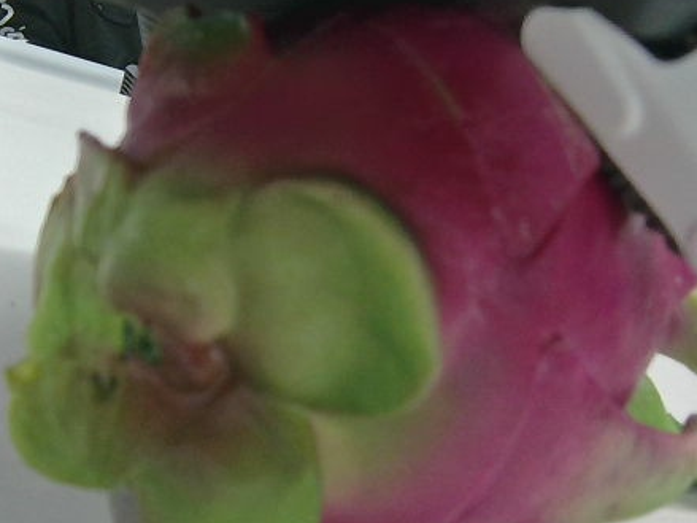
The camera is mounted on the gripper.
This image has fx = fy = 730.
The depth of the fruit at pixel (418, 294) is 0.08 meters.
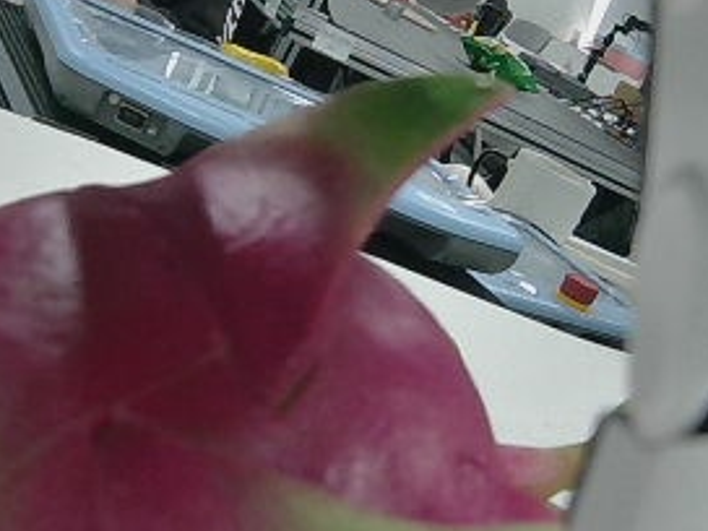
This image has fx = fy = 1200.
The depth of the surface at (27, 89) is 0.63 meters.
